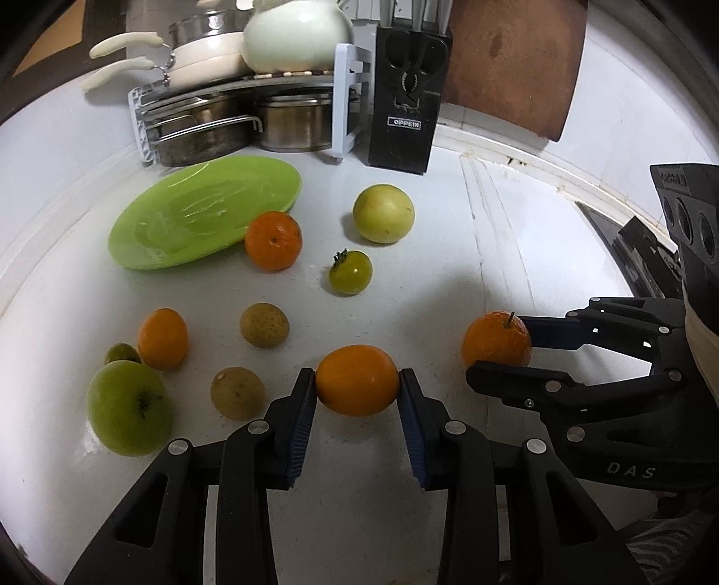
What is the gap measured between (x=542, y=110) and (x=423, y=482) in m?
0.56

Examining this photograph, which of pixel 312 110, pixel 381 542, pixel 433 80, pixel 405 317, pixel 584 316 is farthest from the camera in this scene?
pixel 312 110

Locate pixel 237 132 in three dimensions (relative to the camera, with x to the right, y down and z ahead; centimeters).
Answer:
(-19.7, -28.4, 36.0)

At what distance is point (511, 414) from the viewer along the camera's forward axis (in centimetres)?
13.8

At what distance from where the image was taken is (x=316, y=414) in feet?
0.44

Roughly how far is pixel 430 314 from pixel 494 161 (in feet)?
1.44

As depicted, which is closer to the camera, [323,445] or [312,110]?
[323,445]

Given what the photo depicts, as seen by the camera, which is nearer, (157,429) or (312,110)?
(157,429)

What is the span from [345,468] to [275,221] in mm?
159

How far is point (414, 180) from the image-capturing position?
0.33 meters

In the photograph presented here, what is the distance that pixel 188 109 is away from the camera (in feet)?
0.90

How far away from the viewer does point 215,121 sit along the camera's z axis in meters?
0.31

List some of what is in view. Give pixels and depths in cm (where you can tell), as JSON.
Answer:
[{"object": "smooth orange", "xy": [357, 380], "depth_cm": 10.6}, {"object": "white teapot", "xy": [298, 39]}, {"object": "black knife block", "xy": [407, 97], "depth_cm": 26.7}, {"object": "tiny green fruit", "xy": [122, 353], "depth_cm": 11.9}, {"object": "green apple", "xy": [129, 407], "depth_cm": 8.7}, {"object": "wooden board", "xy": [512, 59]}]

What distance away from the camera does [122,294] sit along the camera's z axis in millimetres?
175

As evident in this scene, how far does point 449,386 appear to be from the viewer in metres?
0.15

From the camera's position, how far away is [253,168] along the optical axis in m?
0.30

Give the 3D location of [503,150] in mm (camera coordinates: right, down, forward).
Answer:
(282, -297, 414)

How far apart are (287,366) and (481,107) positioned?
1.643 feet
